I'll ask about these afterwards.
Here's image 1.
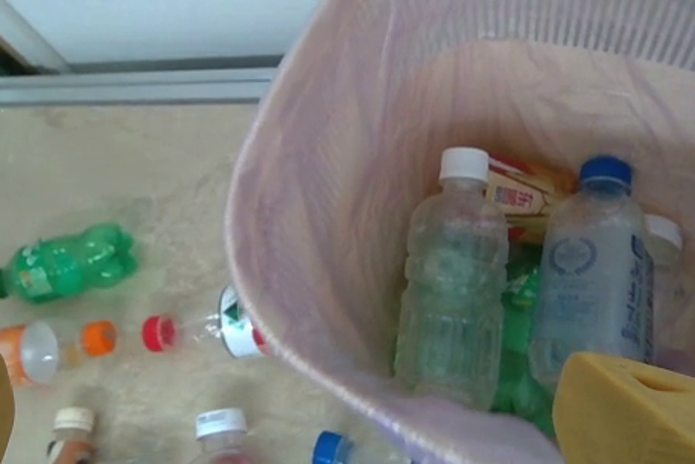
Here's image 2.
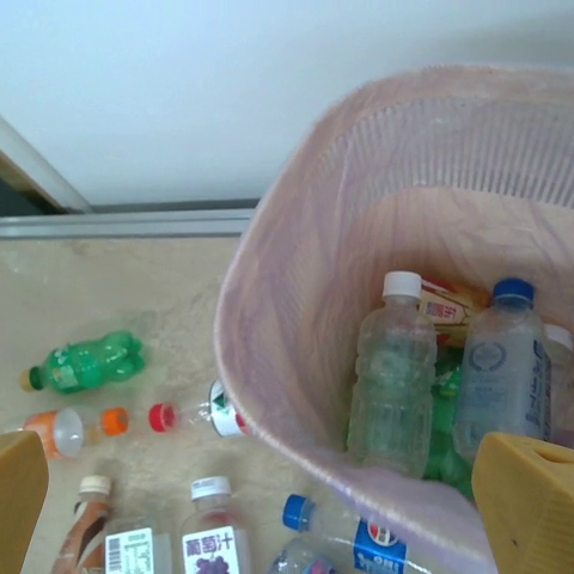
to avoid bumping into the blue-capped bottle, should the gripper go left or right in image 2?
left

